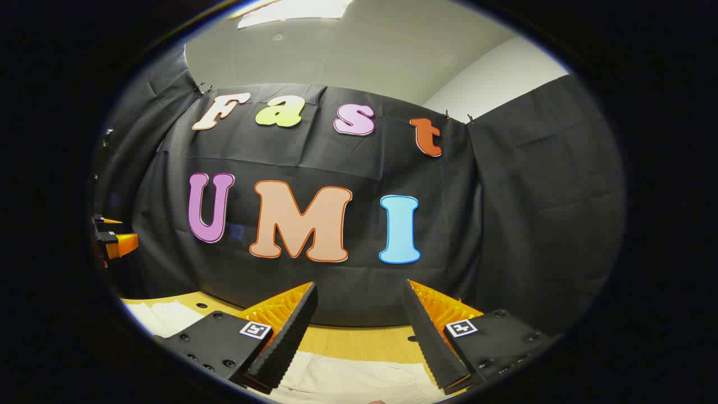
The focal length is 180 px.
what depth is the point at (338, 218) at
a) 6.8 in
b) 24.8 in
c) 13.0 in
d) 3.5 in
b

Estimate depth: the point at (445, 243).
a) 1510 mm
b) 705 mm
b

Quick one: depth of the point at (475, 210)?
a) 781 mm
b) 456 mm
a

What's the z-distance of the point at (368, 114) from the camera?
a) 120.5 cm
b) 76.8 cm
b

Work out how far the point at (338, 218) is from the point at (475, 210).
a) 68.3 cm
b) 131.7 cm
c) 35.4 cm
a

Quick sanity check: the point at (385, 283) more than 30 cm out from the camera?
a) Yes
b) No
a

